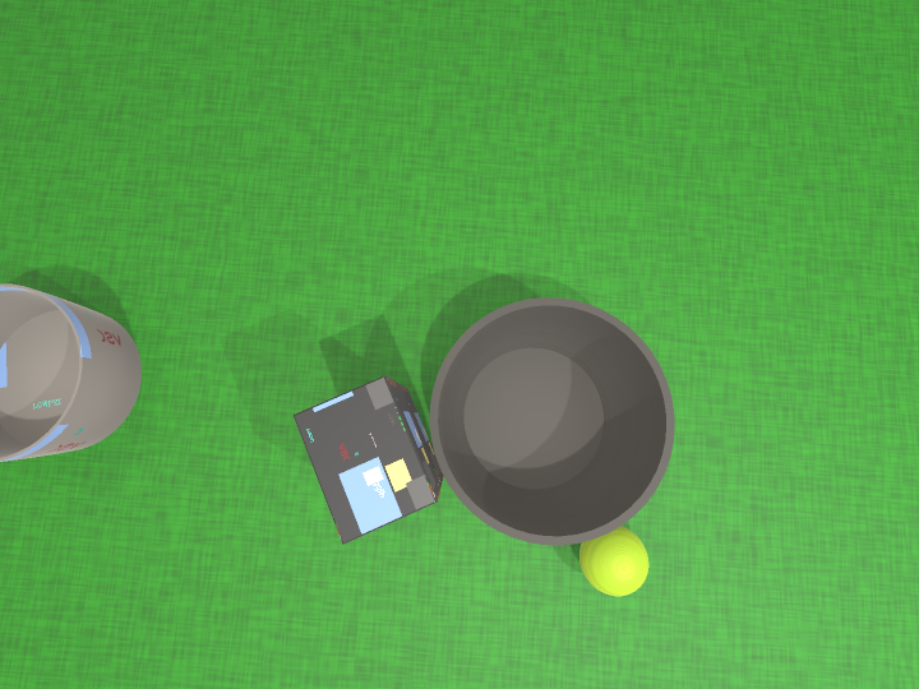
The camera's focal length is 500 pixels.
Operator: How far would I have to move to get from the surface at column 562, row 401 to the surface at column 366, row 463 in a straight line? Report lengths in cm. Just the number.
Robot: 15
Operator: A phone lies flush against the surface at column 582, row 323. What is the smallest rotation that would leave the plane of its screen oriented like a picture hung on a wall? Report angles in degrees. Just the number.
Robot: 6
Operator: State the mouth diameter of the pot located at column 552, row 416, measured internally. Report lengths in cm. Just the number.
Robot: 12
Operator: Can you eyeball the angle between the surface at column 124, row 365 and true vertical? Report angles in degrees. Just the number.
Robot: 3
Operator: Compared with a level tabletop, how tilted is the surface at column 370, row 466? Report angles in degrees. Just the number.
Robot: 0
